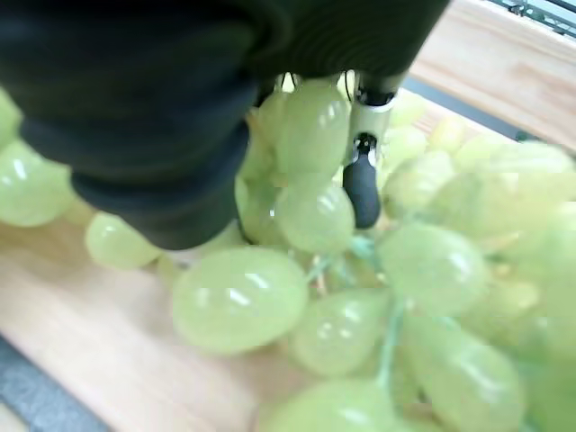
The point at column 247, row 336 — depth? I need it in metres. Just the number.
0.085
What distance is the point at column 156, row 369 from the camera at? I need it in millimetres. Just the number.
118
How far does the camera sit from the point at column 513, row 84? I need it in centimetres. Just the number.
22.6
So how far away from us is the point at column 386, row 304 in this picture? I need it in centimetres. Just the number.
9.7
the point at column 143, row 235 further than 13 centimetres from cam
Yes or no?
no
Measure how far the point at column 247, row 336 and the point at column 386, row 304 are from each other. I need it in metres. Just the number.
0.048
